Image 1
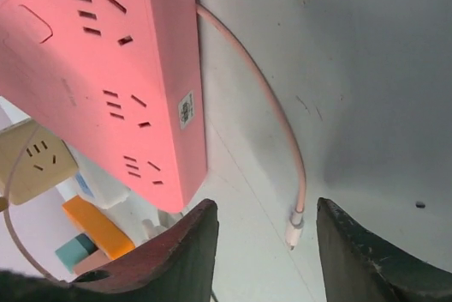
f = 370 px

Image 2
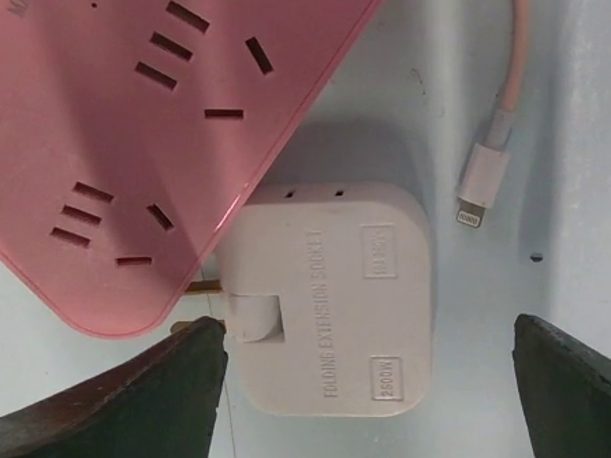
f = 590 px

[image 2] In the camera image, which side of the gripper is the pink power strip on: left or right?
left
